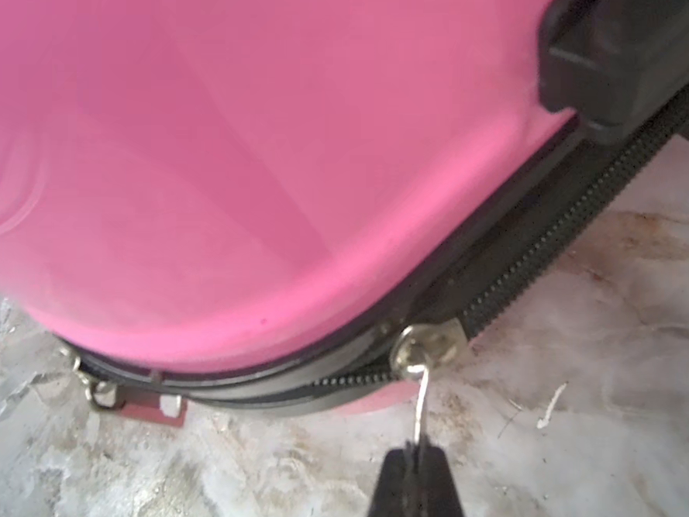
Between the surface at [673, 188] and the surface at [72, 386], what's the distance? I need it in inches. 11 in
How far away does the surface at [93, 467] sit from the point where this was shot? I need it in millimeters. 253 mm
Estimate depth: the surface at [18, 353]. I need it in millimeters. 288 mm
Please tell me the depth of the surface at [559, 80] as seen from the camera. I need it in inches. 3 in
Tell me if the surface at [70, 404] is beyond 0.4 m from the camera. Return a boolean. False
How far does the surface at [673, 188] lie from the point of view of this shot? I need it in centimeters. 21 cm
